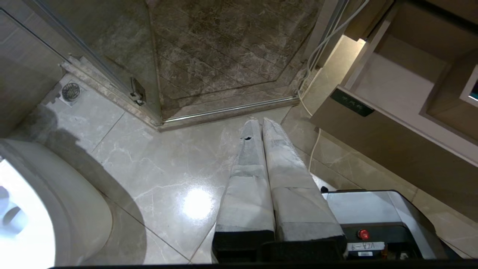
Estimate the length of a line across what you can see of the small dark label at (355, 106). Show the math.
Real size ~ 10.1 cm
Endpoints: (332, 92), (369, 114)
Size in the image = sqrt((369 - 332)**2 + (114 - 92)**2) = 43 px
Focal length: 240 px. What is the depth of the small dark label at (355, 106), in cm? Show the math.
Depth = focal length * real size / size in the image = 240 * 10.1 / 43 = 56.4 cm
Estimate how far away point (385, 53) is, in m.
0.808
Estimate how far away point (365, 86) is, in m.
0.786
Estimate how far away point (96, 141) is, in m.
1.018
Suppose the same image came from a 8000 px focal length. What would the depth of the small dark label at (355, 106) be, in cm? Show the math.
Depth = focal length * real size / size in the image = 8000 * 10.1 / 43 = 1879.1 cm
